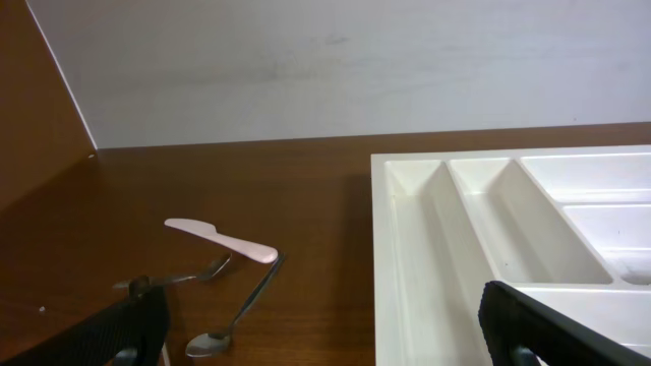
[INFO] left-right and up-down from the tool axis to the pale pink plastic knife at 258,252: left by 74 mm and down by 154 mm
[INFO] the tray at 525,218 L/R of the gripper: right
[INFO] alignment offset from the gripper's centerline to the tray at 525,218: right by 215 mm and down by 117 mm
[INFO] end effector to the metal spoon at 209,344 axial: 112 mm
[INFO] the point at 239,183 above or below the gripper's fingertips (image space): above
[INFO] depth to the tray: 355 mm
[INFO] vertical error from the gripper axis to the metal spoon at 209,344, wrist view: down by 163 mm
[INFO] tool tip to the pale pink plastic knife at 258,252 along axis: 220 mm
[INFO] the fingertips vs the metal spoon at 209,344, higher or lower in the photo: higher
